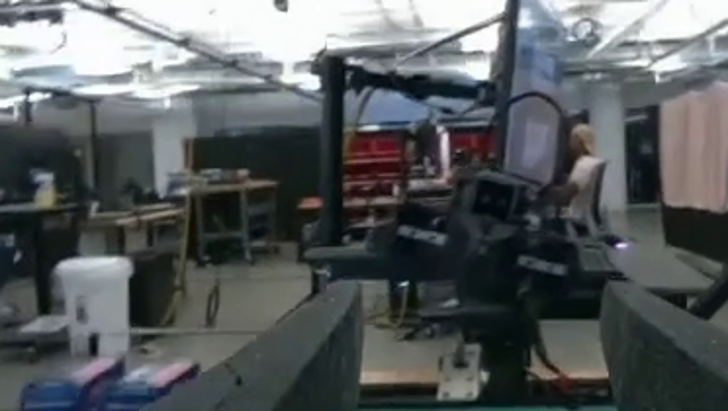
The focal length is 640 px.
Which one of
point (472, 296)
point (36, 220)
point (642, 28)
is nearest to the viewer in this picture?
point (472, 296)

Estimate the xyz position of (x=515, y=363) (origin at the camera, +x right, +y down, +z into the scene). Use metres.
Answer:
(0.190, 0.196, 0.776)

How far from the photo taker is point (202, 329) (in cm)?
462.3

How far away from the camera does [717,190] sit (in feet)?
16.566

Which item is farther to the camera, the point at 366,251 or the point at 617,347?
the point at 366,251

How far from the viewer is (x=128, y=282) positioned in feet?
14.371

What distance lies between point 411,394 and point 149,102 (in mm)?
5391

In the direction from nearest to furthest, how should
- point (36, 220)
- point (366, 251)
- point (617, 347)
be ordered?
1. point (617, 347)
2. point (366, 251)
3. point (36, 220)

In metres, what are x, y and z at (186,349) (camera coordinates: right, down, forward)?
(-1.124, 0.924, 4.212)

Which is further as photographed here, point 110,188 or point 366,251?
point 110,188

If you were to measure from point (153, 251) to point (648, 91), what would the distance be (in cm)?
428.8

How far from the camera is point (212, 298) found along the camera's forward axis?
5.439 m

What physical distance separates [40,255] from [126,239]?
632mm

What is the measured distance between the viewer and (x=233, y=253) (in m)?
5.847

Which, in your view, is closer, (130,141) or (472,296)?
(472,296)

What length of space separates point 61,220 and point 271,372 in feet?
16.309

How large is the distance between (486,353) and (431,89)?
28.79 inches

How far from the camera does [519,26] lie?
1.113 meters

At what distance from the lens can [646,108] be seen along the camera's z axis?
537.0 cm

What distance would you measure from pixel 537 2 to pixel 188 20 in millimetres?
4886

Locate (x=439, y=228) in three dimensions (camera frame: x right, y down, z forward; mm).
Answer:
(77, 22, 634)

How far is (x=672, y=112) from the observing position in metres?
5.443

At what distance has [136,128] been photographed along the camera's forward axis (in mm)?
5703
